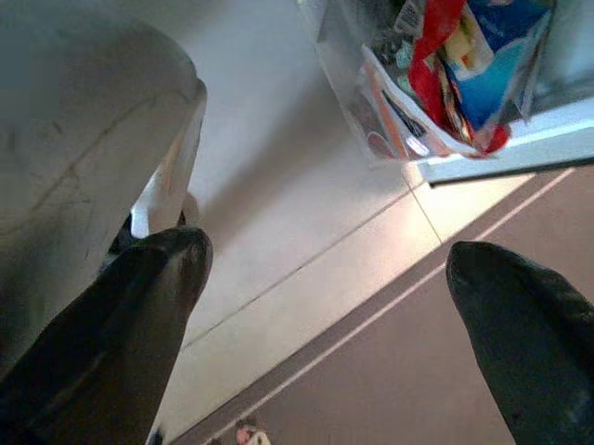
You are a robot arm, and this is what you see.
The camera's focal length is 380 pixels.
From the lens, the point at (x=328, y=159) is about 24in away.
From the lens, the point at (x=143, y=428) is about 3in away.
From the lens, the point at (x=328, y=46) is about 21in away.
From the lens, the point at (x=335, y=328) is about 25in away.
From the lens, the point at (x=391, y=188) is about 26in away.
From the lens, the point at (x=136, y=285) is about 3in away.
